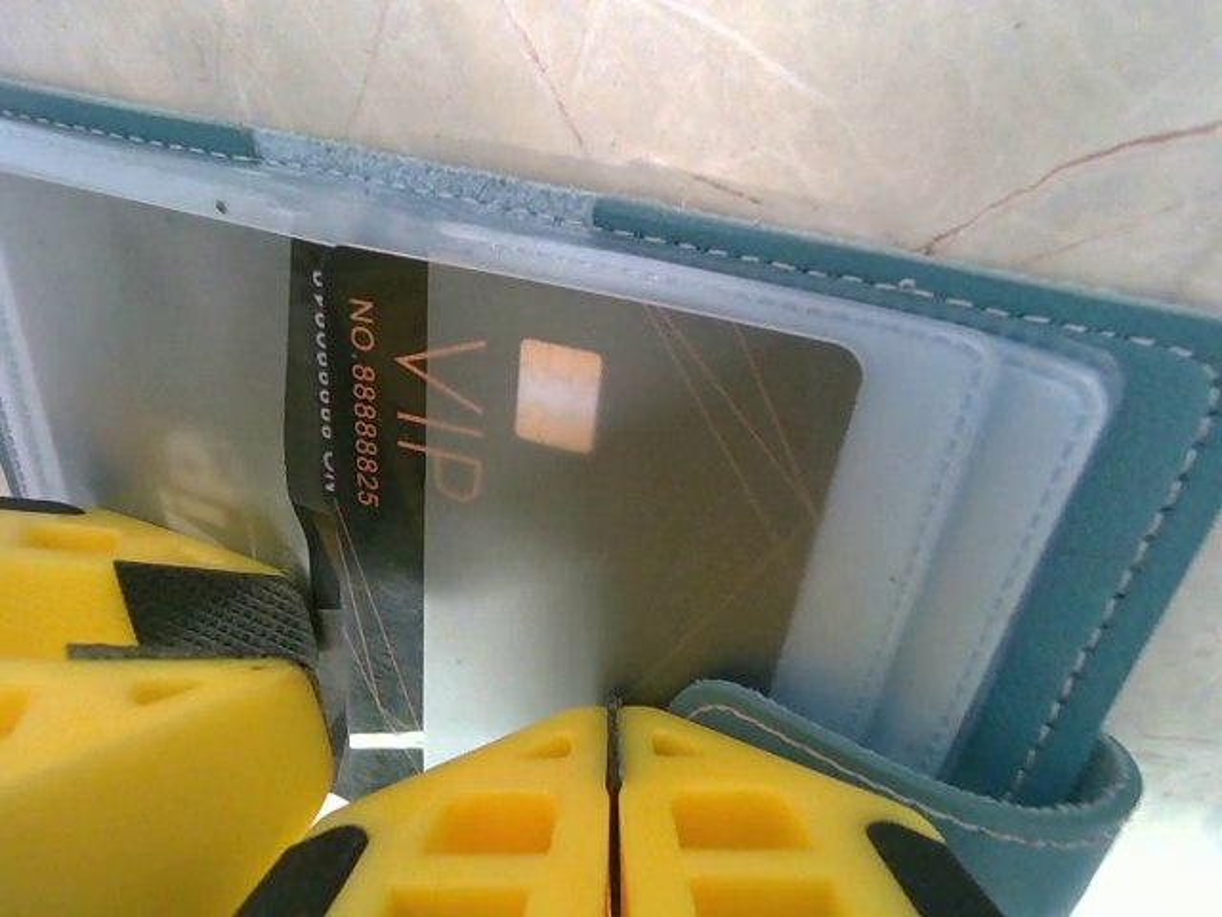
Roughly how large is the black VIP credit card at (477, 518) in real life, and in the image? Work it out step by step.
Real span ≈ 6.0 cm
Edge pixels: (297, 486), (803, 578)
Span in pixels = √((803 - 297)² + (578 - 486)²) = 514 px
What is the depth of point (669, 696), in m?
0.086
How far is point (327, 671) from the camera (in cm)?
10.3
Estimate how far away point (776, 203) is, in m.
0.069
